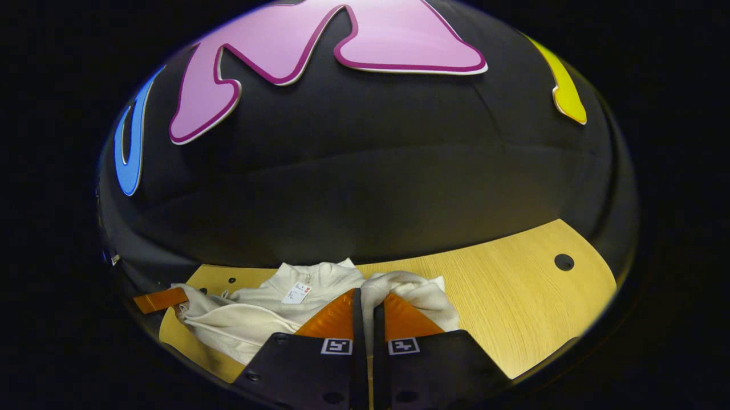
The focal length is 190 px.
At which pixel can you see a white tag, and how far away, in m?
(296, 292), 0.280 m

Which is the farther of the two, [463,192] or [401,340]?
[463,192]

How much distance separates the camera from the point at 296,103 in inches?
5.13

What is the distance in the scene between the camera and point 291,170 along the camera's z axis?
17.9 centimetres

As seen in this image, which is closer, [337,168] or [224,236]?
[337,168]

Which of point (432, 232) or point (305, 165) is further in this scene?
point (432, 232)

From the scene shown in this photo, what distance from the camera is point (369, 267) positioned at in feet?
1.07

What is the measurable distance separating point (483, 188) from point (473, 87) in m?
0.15

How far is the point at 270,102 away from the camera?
0.12m

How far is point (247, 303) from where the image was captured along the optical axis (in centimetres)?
24.3

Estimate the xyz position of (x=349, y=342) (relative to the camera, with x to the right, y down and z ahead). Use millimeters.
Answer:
(-8, 67, 61)

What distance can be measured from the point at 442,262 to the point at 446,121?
0.849ft

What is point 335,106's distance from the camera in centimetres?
13.7

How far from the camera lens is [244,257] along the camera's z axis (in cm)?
30.9

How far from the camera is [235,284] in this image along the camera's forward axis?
0.32m

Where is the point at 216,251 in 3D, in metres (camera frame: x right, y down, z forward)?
(-0.341, 0.107, 0.300)

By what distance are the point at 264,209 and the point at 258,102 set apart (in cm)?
15.2

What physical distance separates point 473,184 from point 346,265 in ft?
0.85
